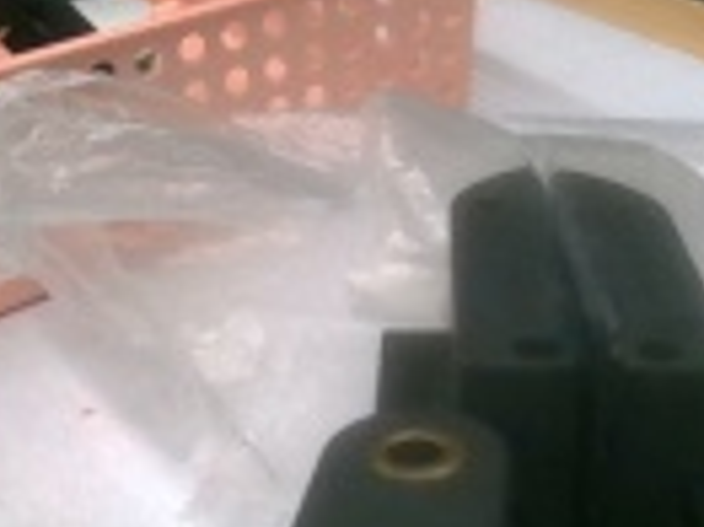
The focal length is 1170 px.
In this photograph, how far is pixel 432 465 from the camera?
0.073m

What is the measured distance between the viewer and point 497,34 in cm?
54.5

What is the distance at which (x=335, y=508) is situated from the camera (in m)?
0.067

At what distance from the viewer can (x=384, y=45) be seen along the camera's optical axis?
1.344ft

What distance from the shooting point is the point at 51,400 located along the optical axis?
1.100 feet

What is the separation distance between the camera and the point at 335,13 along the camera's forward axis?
38.9 cm

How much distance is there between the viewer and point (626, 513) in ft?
0.260

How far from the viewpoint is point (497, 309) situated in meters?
0.088

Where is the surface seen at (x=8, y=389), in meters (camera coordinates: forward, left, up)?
(0.341, 0.096, -0.036)

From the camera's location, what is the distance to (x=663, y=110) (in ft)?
1.550
